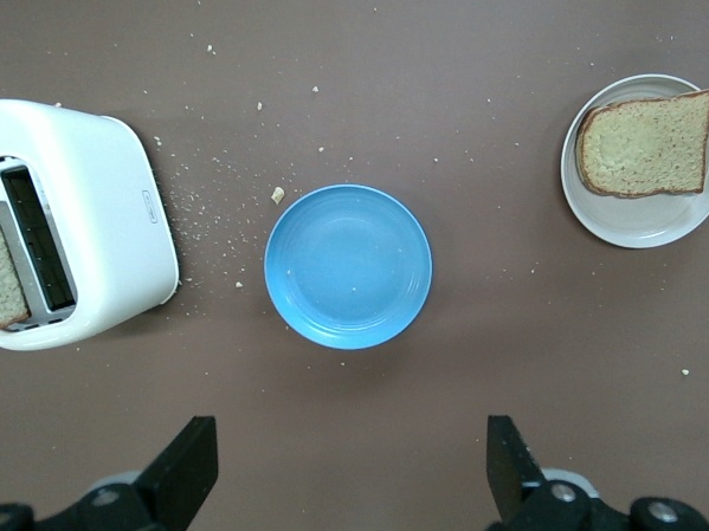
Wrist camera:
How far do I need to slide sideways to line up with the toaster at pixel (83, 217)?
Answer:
left: 25.9 cm
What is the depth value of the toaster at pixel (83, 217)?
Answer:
40.8 cm
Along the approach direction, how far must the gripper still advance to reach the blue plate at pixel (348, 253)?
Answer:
39.8 cm
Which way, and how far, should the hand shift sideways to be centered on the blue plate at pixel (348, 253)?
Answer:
left: 3.2 cm
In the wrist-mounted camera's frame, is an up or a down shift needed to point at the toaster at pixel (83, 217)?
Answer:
up
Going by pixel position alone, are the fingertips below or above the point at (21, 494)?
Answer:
above
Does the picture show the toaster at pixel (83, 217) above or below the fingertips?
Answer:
above
